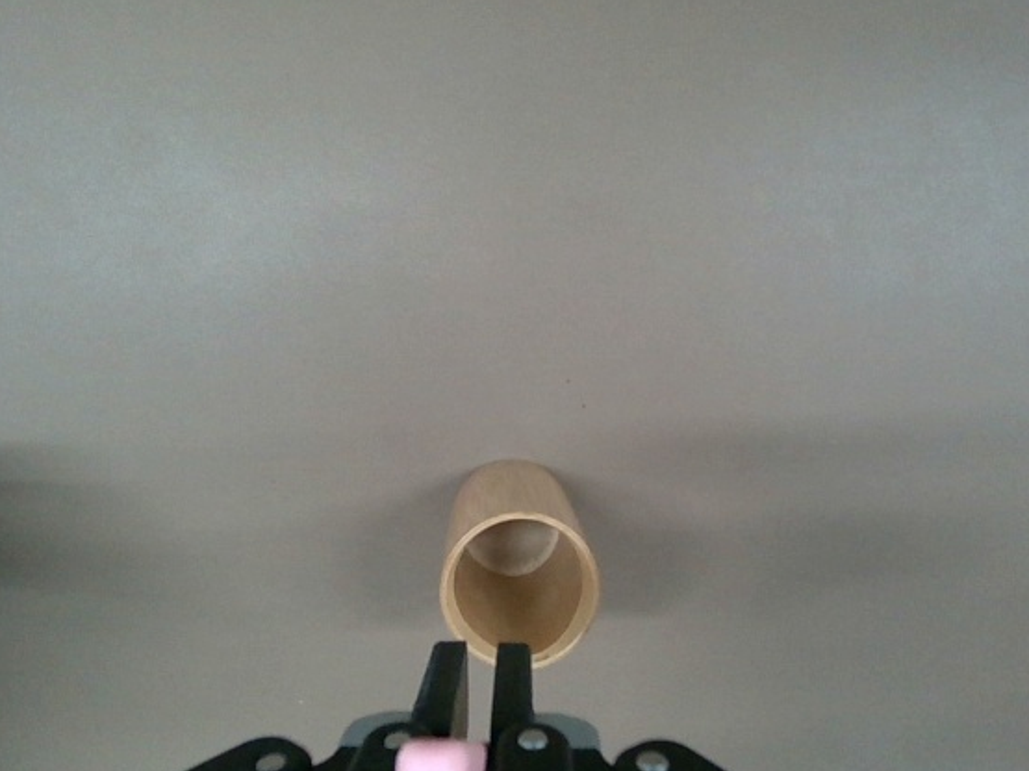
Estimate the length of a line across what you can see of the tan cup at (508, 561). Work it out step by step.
True size ≈ 7.5 cm
Endpoints: (446, 559), (596, 565)
Apparent size = √((596 - 446)² + (565 - 559)²) = 150 px
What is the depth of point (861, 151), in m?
0.45
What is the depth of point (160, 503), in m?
0.47
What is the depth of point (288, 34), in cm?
42.0
